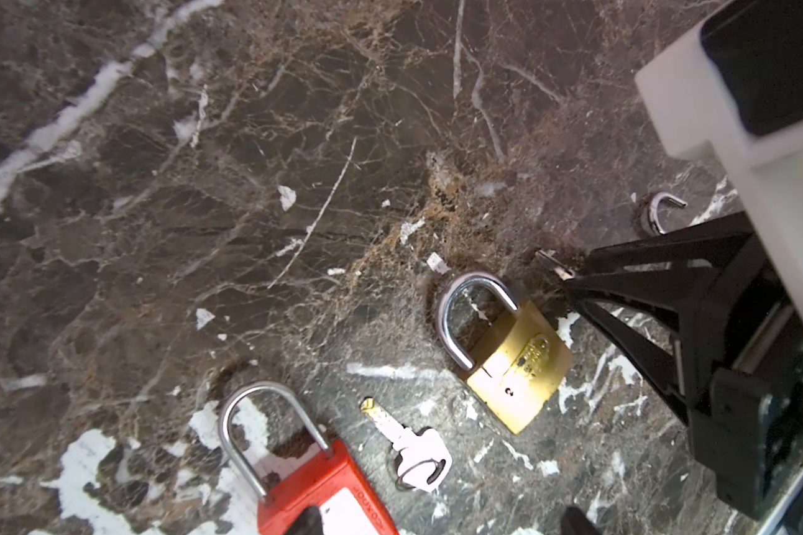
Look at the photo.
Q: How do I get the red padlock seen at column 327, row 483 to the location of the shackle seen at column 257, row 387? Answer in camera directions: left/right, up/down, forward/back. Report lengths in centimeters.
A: 2.5 to the left; 3.5 up; 0.5 back
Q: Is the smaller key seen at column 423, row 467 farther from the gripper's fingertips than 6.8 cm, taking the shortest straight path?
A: yes
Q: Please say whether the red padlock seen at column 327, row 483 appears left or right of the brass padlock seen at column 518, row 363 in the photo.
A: left
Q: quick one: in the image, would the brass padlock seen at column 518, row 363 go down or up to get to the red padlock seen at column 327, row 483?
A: down
